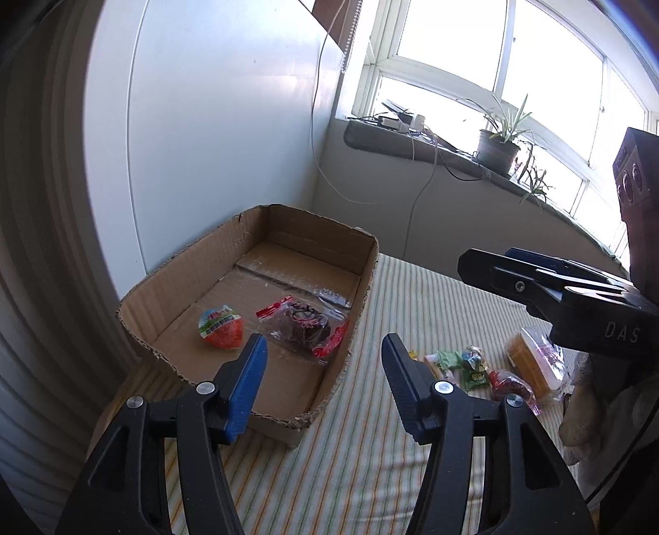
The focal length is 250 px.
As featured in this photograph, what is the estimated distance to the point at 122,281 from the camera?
146 mm

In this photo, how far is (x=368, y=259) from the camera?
1.029ft

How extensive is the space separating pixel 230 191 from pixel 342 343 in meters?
0.221

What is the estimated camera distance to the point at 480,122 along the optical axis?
103.5cm

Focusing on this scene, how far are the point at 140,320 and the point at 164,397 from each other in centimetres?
6.7

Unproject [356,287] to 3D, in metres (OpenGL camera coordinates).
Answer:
(0.041, -0.018, -0.320)

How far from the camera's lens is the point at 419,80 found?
0.985 m

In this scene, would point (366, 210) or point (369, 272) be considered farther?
point (366, 210)

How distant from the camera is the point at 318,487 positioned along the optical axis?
13.0cm

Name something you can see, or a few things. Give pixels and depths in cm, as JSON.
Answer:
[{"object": "striped cloth", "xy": [350, 465], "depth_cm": 14.8}, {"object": "cardboard box", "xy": [354, 329], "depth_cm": 18.3}, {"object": "orange packet", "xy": [531, 362], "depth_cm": 22.0}, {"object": "orange jelly cup", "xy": [221, 327], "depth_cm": 20.2}]

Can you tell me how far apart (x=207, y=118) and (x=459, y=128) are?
55.93 inches

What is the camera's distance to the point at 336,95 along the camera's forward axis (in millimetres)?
561

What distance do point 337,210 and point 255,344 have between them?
2.209ft

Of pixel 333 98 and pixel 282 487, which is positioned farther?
pixel 333 98

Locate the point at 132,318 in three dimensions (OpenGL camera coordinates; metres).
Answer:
(-0.154, -0.036, -0.158)

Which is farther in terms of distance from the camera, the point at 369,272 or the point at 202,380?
the point at 369,272

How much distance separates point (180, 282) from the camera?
21.3 cm

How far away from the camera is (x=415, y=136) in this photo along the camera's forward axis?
1.985 ft
